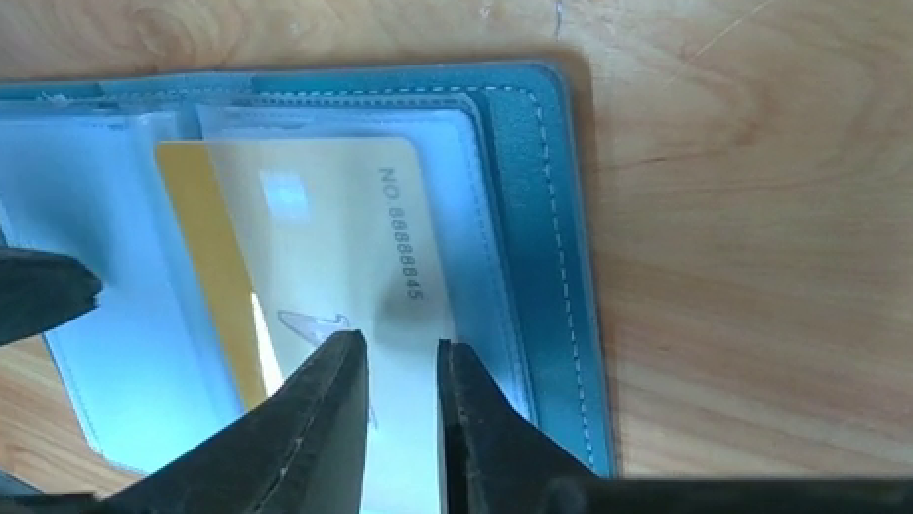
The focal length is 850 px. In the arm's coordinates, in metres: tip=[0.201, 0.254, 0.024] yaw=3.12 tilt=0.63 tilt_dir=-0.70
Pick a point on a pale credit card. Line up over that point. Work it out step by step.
Pale credit card: at (304, 215)
Going straight down, the gripper lands at: (415, 340)
Error right in the picture ≈ -0.021 m
Error up in the picture ≈ 0.020 m
Picture right, in the arm's axes = (cos(yaw), sin(yaw)) = (cos(3.12), sin(3.12)) = (-1.000, 0.022)
Picture up, in the arm's axes = (-sin(yaw), cos(yaw)) = (-0.022, -1.000)
Move = error right * picture right + error up * picture up = -0.021 * (-1.000, 0.022) + 0.020 * (-0.022, -1.000) = (0.021, -0.020) m
Goal = tip + move = (0.201, 0.254) + (0.021, -0.020) = (0.222, 0.234) m
Length of the move = sqrt(0.021^2 + (-0.020)^2) = 0.029 m
Lined up before the move (within 0.02 m)? 0.029 >= 0.02, so no
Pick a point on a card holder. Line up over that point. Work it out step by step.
Card holder: at (147, 175)
Going straight down, the gripper lands at: (415, 340)
Error right in the picture ≈ -0.061 m
Error up in the picture ≈ 0.020 m
Picture right, in the arm's axes = (cos(yaw), sin(yaw)) = (cos(3.12), sin(3.12)) = (-1.000, 0.022)
Picture up, in the arm's axes = (-sin(yaw), cos(yaw)) = (-0.022, -1.000)
Move = error right * picture right + error up * picture up = -0.061 * (-1.000, 0.022) + 0.020 * (-0.022, -1.000) = (0.061, -0.021) m
Goal = tip + move = (0.201, 0.254) + (0.061, -0.021) = (0.262, 0.233) m
Length of the move = sqrt(0.061^2 + (-0.021)^2) = 0.065 m
Lined up before the move (within 0.02 m)? 0.065 >= 0.02, so no
